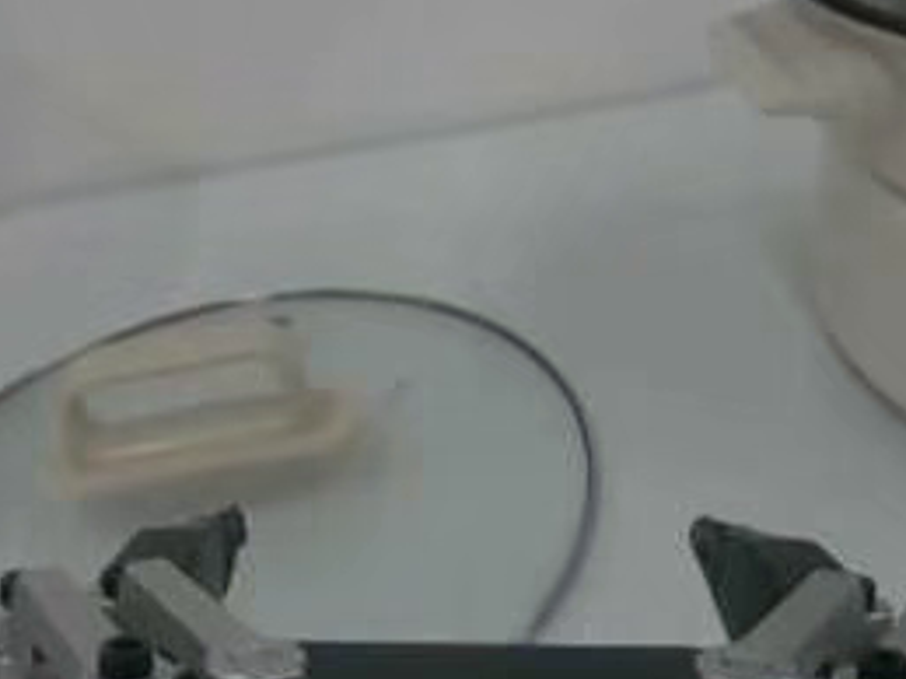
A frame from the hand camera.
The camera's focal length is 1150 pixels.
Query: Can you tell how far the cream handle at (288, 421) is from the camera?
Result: The cream handle at (288, 421) lies at roughly 402 mm from the camera.
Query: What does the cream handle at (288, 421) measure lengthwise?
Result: From one end to the other, the cream handle at (288, 421) is roughly 89 mm.
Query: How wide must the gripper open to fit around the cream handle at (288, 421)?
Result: The physical width of the cream handle at (288, 421) comes out to 51 mm.
